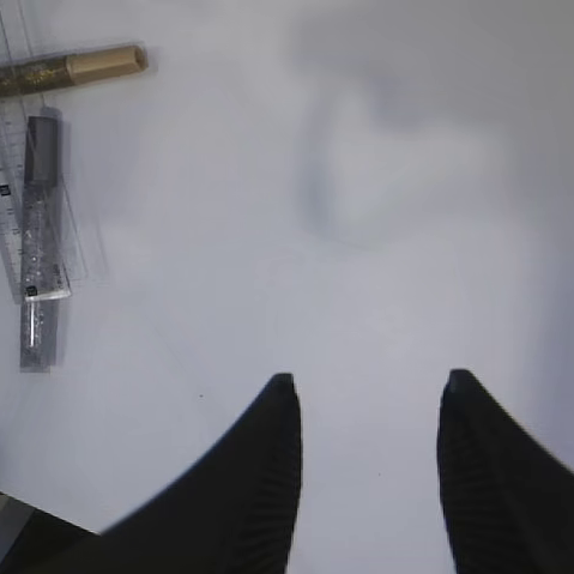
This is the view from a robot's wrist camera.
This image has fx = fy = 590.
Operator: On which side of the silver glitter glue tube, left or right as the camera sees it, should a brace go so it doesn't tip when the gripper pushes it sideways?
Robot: left
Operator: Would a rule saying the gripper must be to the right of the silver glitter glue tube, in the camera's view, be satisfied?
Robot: yes
